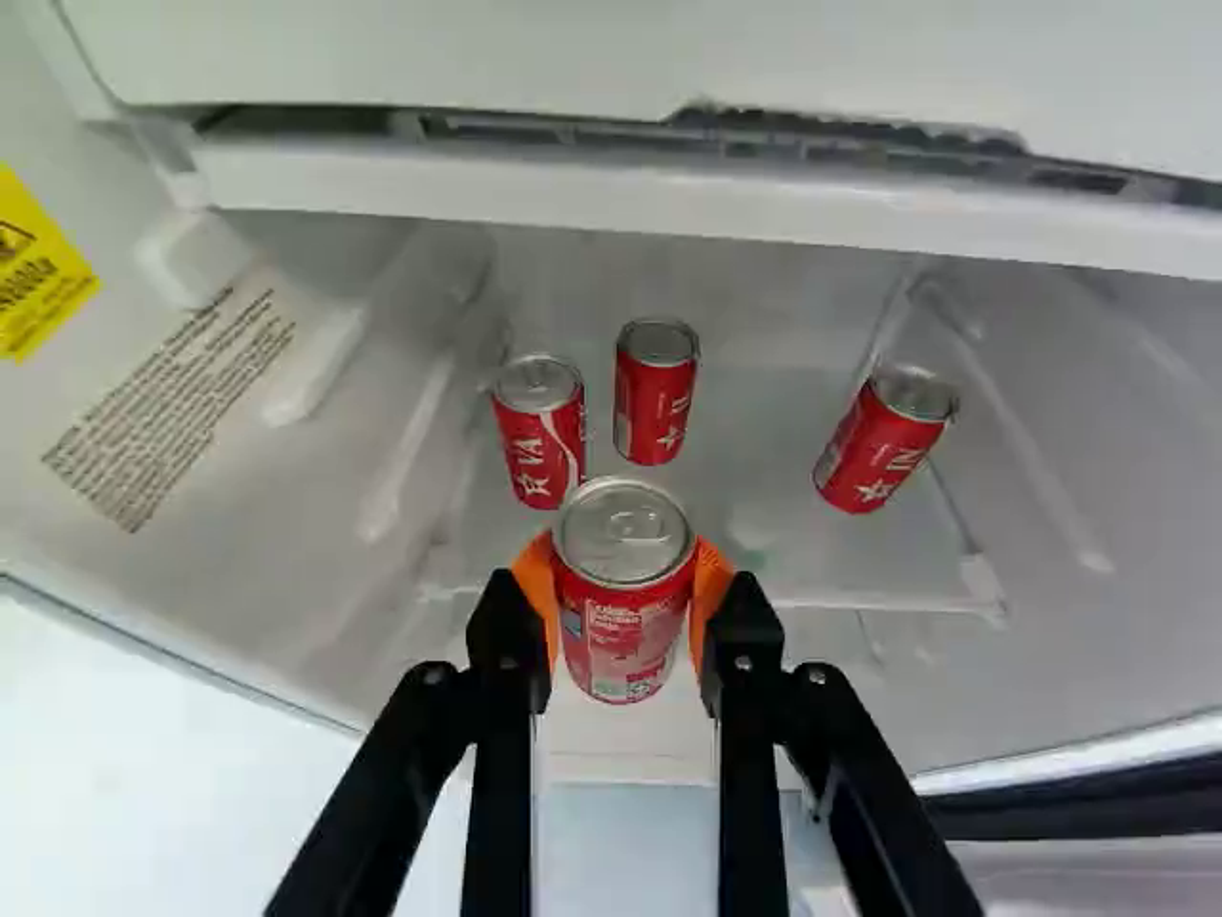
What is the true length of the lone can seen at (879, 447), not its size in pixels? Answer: 4.3 inches
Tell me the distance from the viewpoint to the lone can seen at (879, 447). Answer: 11.5 inches
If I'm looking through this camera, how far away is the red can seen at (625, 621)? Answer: 6.5 inches
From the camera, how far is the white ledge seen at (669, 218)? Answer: 4.8 inches
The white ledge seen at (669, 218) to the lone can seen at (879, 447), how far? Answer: 9.1 inches
